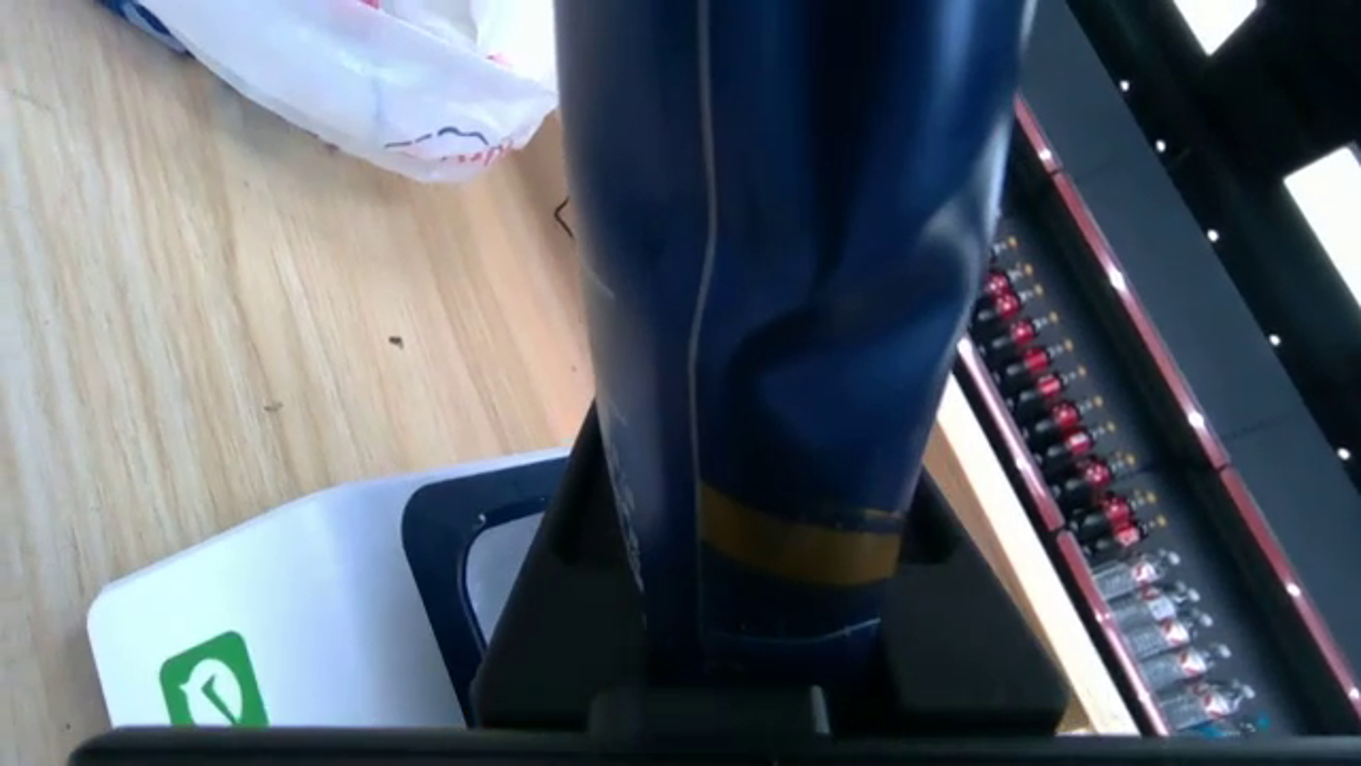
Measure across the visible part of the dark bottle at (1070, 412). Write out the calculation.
Actual size ≈ 20.1 cm
Opposite edges: (1026, 435), (1100, 398)
Size in the image = √((1100 - 1026)² + (435 - 398)²) = 83 px
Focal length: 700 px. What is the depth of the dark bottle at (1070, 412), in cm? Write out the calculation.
Distance = focal length × actual size / size in the image = 700 × 20.1 / 83 = 169.5 cm
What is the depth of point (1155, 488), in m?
1.640
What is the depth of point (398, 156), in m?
0.245
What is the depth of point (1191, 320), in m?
1.678
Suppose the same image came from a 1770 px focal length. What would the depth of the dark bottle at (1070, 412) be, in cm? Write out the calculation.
Distance = focal length × actual size / size in the image = 1770 × 20.1 / 83 = 428.6 cm
